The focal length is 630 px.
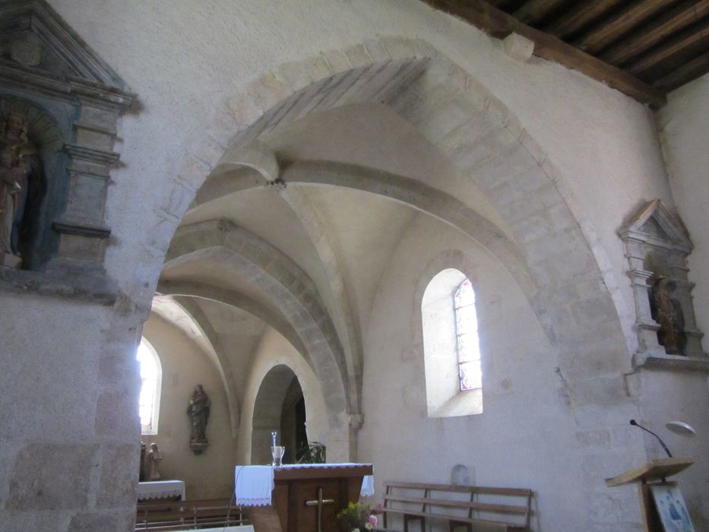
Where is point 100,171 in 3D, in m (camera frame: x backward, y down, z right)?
(-3.13, -0.47, -1.26)

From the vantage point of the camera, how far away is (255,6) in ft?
13.0

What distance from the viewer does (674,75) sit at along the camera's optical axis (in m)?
6.34

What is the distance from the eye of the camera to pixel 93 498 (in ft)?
9.06

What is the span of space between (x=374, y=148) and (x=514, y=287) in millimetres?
2149

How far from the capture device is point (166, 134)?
340 centimetres

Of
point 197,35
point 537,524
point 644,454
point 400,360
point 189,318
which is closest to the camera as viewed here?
point 197,35

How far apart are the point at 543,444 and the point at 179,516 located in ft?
19.0

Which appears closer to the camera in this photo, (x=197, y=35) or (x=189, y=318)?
(x=197, y=35)

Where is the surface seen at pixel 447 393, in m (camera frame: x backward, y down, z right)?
(-7.97, 1.60, 1.18)

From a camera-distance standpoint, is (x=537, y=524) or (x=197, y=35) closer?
(x=197, y=35)

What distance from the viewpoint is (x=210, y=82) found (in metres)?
3.62

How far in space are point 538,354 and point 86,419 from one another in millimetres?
4845

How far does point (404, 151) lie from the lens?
6797mm

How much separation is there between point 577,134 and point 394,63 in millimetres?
1985

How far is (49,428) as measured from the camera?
2738mm

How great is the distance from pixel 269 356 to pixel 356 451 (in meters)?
4.47

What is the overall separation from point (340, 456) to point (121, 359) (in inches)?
255

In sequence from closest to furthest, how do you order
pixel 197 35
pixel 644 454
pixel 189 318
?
pixel 197 35 → pixel 644 454 → pixel 189 318

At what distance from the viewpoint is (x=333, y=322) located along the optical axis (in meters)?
9.27

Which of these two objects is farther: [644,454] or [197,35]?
[644,454]

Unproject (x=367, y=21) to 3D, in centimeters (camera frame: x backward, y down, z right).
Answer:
(-446, -172, 9)

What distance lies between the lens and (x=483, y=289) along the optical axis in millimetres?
7336
